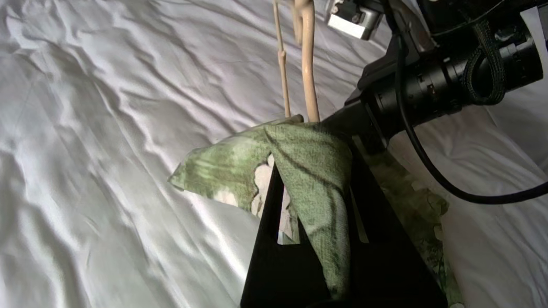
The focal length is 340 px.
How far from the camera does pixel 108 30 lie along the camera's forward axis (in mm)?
465

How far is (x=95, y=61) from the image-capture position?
0.439 meters

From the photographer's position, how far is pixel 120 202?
359 millimetres

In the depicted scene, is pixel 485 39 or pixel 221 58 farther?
pixel 221 58

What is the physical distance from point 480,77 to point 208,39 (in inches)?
14.80

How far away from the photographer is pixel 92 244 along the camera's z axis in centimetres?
33.2

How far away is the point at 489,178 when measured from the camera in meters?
0.498

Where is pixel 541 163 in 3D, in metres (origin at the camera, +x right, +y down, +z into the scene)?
(0.783, 0.028, 0.957)

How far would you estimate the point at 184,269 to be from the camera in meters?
0.341

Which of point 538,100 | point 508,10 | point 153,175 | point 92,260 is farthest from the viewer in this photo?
point 538,100

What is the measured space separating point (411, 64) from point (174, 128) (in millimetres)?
278

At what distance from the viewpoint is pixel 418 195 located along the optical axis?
45.5 centimetres

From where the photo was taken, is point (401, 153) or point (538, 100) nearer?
point (401, 153)

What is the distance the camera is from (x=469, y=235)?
445mm

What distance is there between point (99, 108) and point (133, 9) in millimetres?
180

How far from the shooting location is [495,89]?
0.241m

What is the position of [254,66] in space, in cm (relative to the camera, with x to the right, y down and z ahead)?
(-2.9, -12.7, 49.7)

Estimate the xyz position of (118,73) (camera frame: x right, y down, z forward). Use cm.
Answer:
(-19.9, -10.3, 43.9)

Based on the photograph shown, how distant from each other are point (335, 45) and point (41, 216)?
0.474 m

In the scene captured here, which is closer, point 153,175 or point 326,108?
point 153,175

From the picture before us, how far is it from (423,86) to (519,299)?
354 mm

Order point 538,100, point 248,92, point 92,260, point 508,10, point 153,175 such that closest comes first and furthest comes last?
1. point 508,10
2. point 92,260
3. point 153,175
4. point 248,92
5. point 538,100

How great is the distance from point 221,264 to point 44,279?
0.515ft
